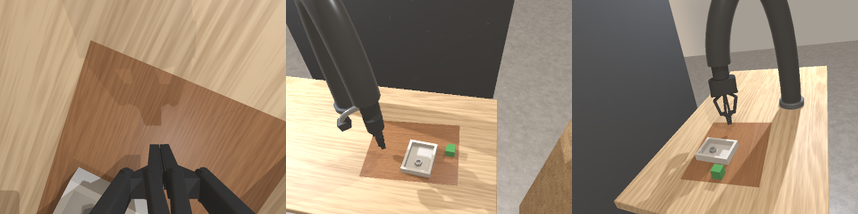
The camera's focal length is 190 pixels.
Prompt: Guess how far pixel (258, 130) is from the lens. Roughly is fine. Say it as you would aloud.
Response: seventeen centimetres

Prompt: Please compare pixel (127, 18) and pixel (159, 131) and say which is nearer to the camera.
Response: pixel (127, 18)

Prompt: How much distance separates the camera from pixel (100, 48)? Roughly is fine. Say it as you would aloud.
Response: sixteen centimetres

